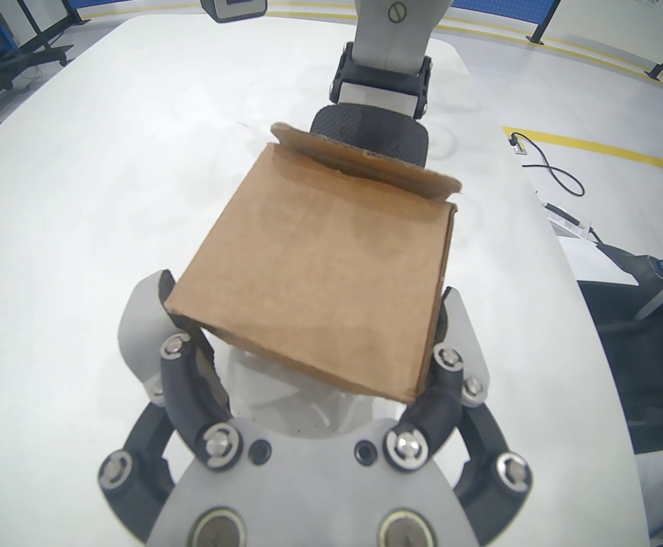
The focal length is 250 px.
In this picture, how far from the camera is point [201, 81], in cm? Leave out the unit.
29.1

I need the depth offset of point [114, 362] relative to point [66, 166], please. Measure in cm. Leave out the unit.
-7.4

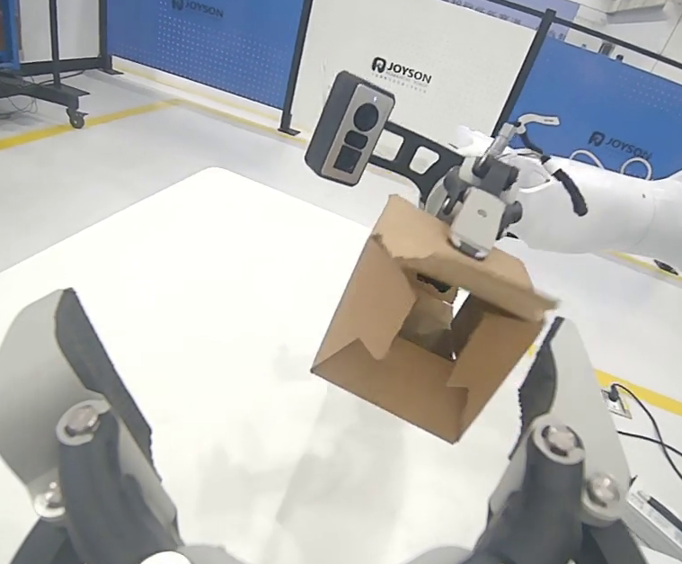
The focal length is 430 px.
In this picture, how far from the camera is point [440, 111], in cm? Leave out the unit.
289.7

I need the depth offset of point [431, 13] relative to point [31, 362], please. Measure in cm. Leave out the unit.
256.8

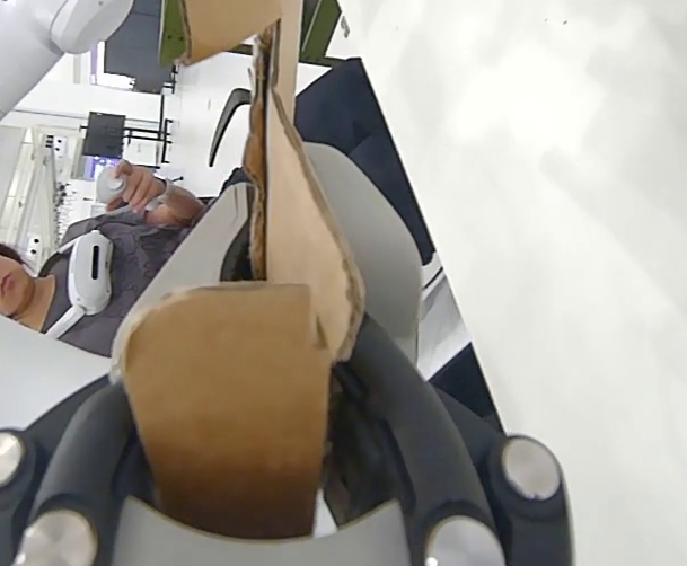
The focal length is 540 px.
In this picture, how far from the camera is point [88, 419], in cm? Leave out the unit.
7.4

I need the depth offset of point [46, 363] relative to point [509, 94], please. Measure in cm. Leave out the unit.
10.8

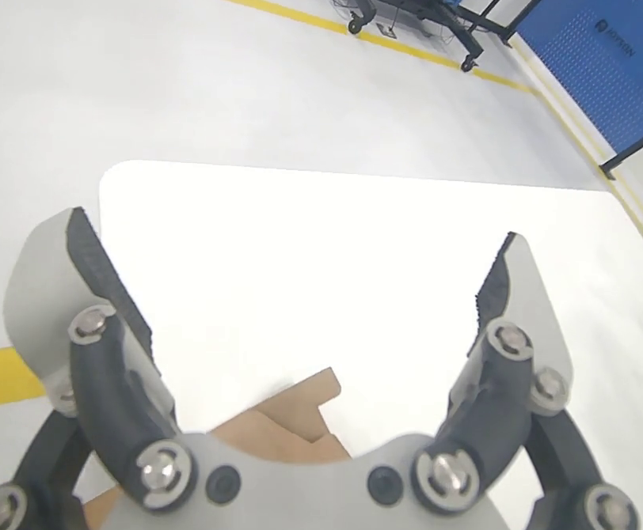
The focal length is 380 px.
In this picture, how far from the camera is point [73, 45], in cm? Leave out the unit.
102.6

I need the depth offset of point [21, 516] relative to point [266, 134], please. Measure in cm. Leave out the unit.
-120.3

